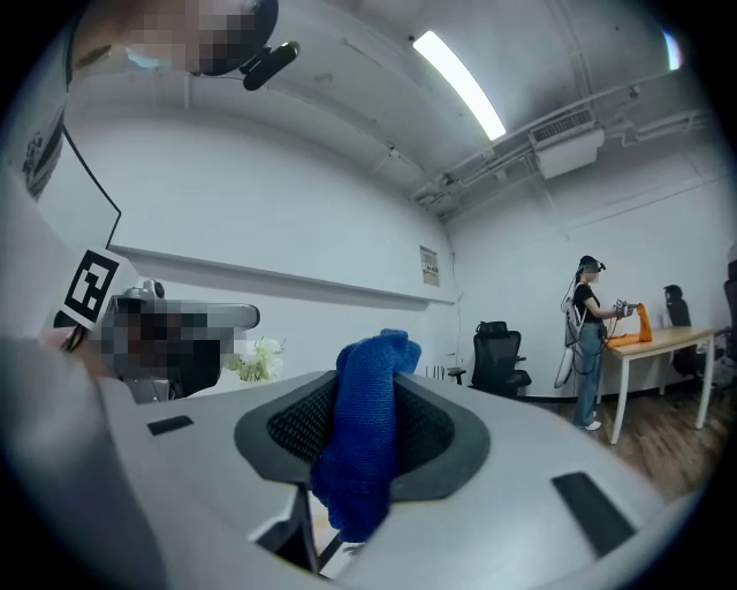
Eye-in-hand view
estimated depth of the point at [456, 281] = 2.68 meters
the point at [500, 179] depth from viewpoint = 1.99 meters
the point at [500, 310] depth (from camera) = 2.07 meters
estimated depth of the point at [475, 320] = 2.35 meters
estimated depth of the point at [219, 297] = 1.02 meters
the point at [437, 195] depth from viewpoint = 2.37 meters
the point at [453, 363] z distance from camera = 2.32 meters
